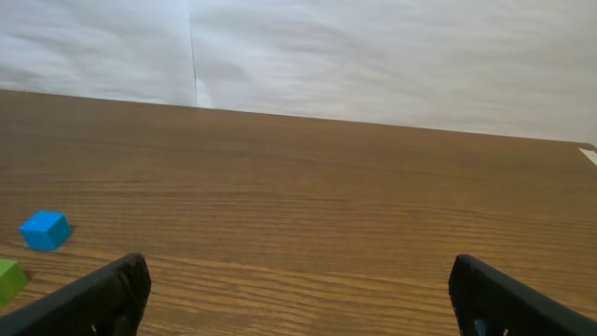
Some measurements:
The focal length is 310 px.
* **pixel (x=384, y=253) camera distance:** 33.8 cm
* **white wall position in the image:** (x=376, y=54)
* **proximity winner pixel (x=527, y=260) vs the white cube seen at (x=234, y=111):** not in view
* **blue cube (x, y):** (x=44, y=231)
